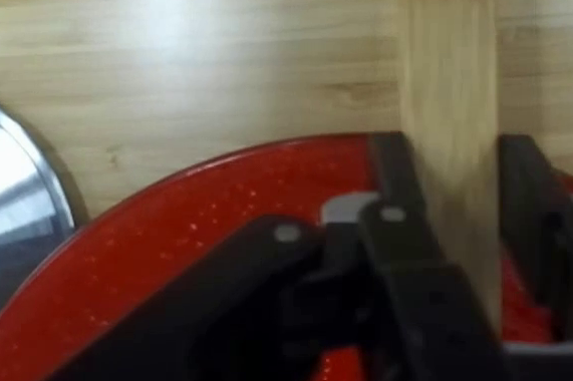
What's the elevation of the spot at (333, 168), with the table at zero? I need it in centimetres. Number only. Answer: 3.7
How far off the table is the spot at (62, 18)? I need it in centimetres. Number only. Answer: 0.0
